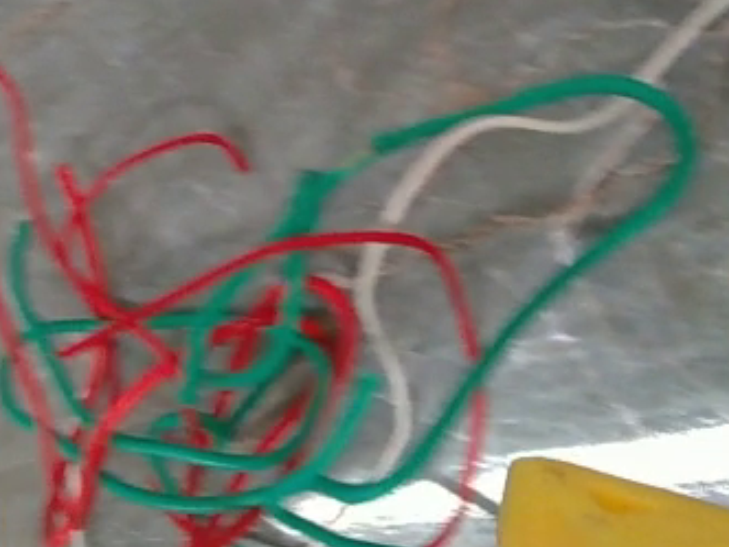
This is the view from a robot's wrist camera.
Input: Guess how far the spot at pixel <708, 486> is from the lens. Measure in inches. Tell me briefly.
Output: The distance from the camera to the spot at pixel <708, 486> is 6.5 in.
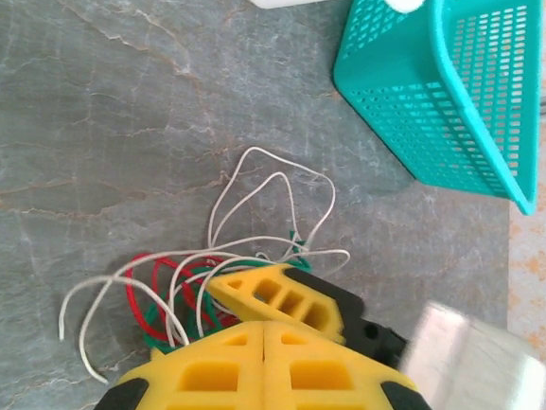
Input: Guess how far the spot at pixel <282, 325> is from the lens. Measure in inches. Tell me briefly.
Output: The distance from the camera to the spot at pixel <282, 325> is 3.5 in.
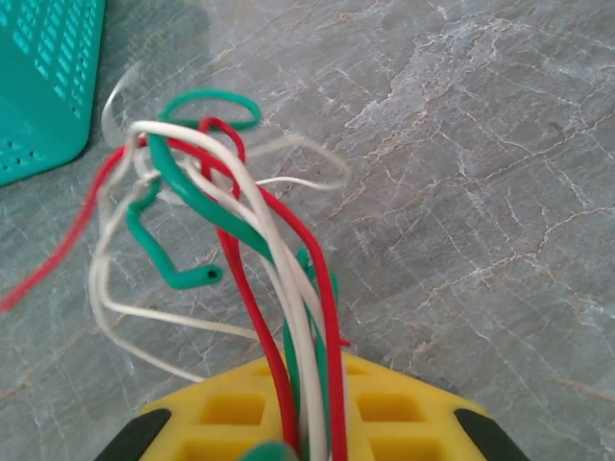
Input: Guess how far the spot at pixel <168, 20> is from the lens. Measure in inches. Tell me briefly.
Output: The distance from the camera to the spot at pixel <168, 20> is 10.1 in.
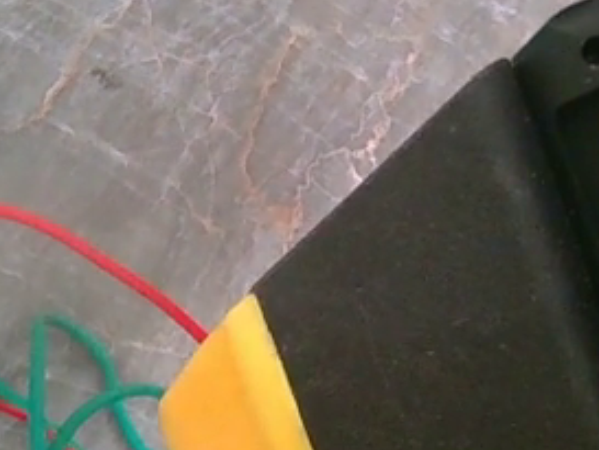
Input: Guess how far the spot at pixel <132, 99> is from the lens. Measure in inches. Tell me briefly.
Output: The distance from the camera to the spot at pixel <132, 99> is 9.6 in.
